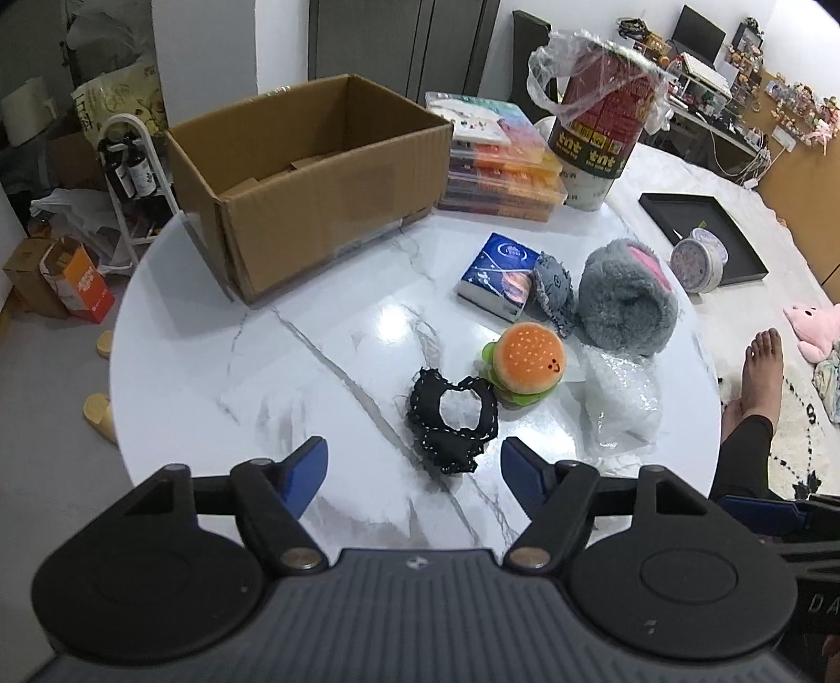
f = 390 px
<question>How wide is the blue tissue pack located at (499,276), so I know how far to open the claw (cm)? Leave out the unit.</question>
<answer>5.1</answer>
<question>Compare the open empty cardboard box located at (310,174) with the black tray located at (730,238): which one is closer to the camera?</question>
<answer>open empty cardboard box</answer>
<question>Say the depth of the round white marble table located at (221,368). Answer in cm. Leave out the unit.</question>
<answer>24.7</answer>
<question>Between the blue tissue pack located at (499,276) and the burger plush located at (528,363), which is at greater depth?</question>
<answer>blue tissue pack</answer>
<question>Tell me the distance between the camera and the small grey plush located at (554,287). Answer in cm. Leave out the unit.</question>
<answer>29.6</answer>
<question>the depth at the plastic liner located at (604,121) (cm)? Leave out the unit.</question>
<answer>32.5</answer>
